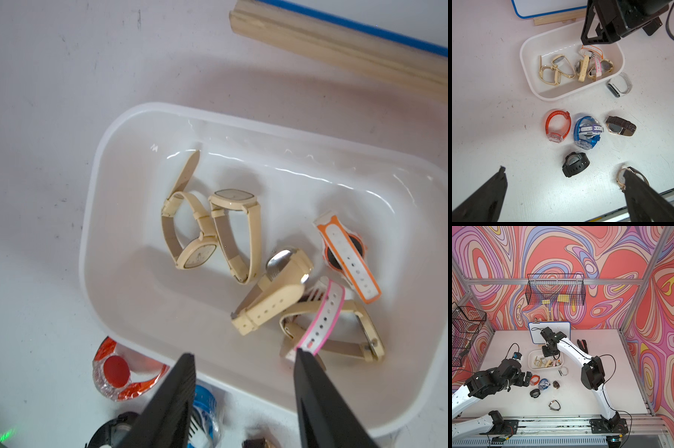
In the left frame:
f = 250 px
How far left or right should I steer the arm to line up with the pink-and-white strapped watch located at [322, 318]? right: 0.049 m
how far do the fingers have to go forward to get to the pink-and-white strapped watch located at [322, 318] 0.063 m
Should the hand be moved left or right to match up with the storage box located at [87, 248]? left
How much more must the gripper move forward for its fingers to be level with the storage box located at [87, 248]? 0.112 m
